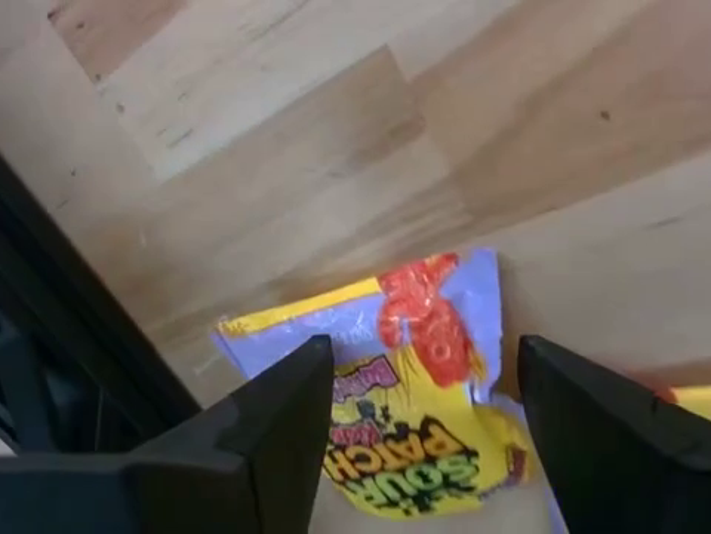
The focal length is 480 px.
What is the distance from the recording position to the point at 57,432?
14.6 centimetres

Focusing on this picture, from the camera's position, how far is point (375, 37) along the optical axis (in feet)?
0.30

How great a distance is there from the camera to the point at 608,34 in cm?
8.0

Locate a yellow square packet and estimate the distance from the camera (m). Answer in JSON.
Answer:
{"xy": [409, 401], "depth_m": 0.107}

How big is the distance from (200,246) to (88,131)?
40 mm

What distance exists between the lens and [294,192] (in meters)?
0.12

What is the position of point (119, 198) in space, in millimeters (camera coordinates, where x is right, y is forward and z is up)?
(-65, 135, 19)

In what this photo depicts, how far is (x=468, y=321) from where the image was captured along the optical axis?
9.9 cm

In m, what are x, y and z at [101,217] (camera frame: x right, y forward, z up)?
(-0.072, 0.141, 0.014)

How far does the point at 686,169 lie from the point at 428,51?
0.05 m

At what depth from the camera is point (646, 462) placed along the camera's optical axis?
0.197 feet

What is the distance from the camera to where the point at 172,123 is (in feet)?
0.39

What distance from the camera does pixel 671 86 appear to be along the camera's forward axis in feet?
0.26

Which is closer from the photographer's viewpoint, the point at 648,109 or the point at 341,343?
the point at 648,109

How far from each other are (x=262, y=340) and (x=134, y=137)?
6.1 cm

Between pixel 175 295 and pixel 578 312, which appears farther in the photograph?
pixel 175 295

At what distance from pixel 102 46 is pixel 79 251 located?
0.07 m

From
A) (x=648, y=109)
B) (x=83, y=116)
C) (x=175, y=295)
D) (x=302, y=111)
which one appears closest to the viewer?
(x=648, y=109)
